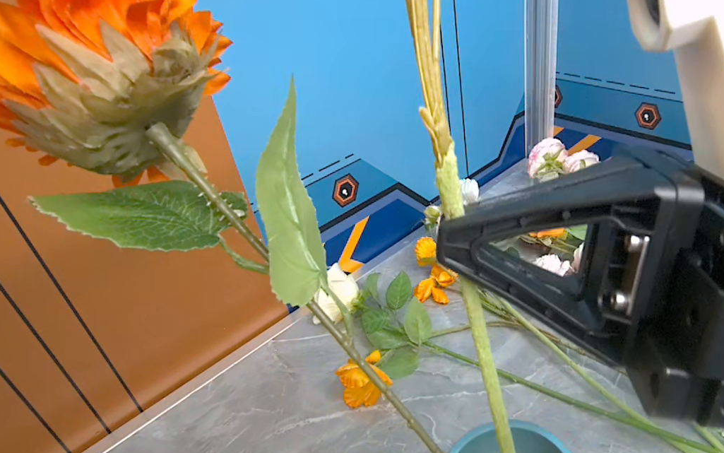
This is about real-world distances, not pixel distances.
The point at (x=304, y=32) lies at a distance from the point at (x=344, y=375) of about 38 cm.
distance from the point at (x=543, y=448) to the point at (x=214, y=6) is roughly 51 cm
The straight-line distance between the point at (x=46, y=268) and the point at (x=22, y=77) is 42 cm.
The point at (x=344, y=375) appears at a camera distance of 54 cm.
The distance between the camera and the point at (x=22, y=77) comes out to 17 cm.
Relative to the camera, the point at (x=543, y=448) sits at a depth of 23 cm.
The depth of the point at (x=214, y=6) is 54 cm.
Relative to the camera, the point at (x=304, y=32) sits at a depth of 61 cm.
